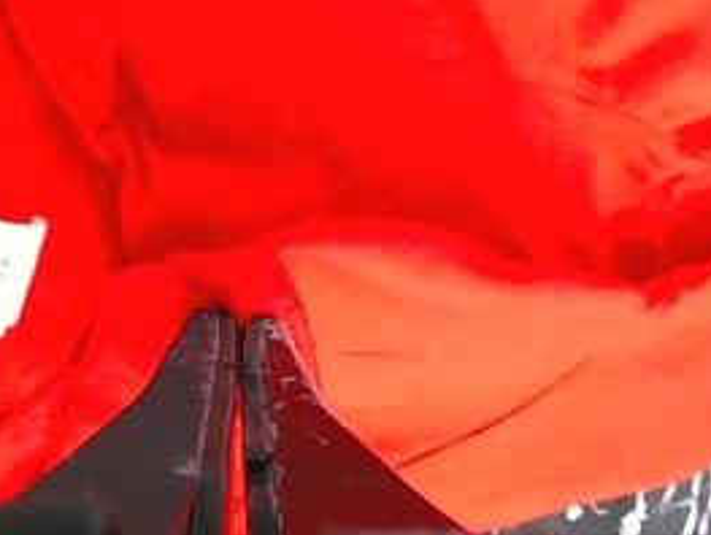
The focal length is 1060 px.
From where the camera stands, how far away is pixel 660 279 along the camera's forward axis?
0.351 metres

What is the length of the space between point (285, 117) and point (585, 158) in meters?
0.103

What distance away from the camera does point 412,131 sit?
27.9 cm

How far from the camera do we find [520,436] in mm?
348

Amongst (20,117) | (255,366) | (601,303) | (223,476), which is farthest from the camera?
(601,303)

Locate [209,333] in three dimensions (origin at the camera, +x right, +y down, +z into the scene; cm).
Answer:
(-1.8, 0.8, 13.0)

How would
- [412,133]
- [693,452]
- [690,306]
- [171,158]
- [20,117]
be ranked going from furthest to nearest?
[693,452]
[690,306]
[412,133]
[171,158]
[20,117]

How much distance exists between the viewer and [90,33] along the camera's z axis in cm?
22.3

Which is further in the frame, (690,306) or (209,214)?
(690,306)

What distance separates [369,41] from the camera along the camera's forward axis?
0.262 metres

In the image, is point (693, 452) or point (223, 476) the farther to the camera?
point (693, 452)

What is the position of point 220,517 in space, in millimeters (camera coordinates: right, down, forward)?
(-10, 18, 78)

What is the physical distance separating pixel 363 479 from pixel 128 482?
0.063ft

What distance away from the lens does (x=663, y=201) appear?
34.3cm

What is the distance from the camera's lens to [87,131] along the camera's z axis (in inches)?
9.24

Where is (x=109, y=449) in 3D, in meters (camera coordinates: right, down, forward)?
(-0.021, 0.016, 0.091)

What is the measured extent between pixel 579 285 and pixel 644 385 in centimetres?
6.7

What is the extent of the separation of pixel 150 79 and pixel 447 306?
0.338 ft

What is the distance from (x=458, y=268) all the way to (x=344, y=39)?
0.069 meters

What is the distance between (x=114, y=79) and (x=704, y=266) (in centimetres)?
21.5

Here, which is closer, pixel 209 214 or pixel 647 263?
pixel 209 214

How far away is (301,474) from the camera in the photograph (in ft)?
0.290

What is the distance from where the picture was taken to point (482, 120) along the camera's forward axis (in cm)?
29.1
